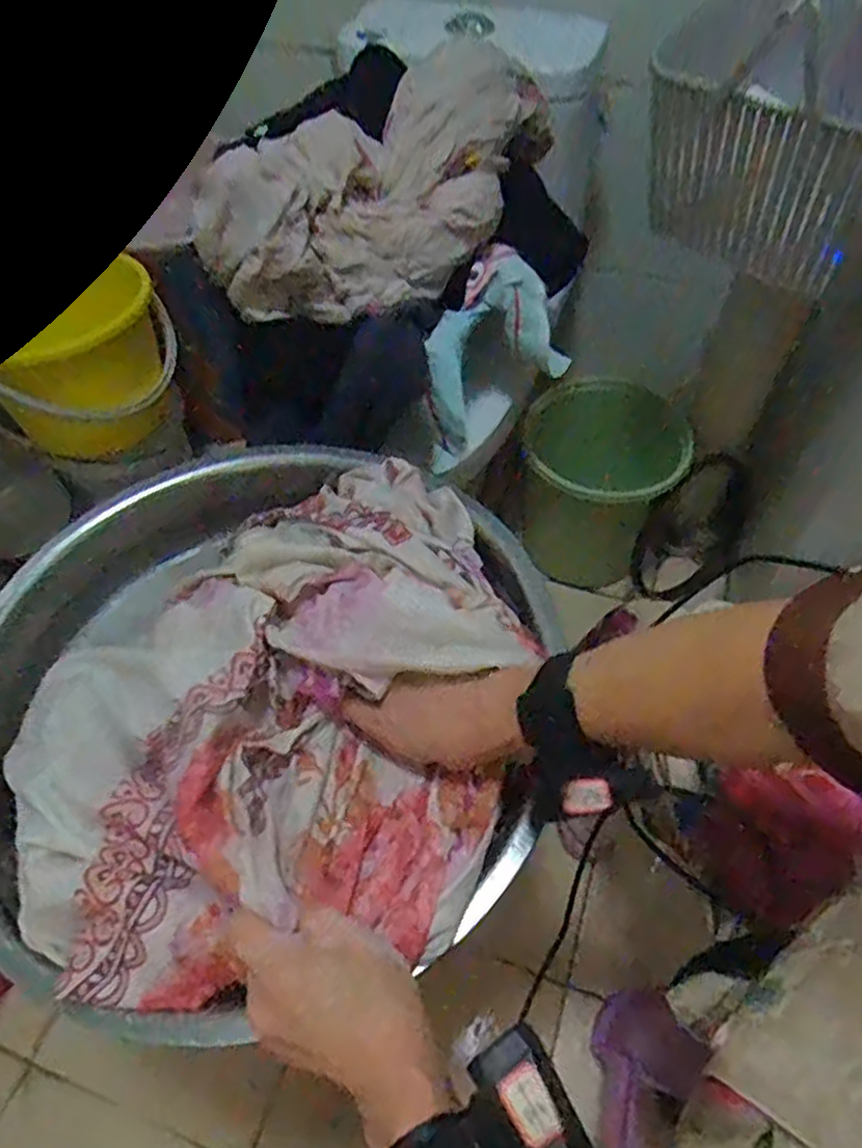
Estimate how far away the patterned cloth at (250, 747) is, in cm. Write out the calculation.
Edge pixels: (404, 460), (404, 957)
Actual span ≈ 34.9 cm
Span in the image = 957 - 460 = 497 px
Focal length ≈ 720 px
Depth = focal length · actual span / span in the image = 720 · 34.9 / 497 = 50.6 cm
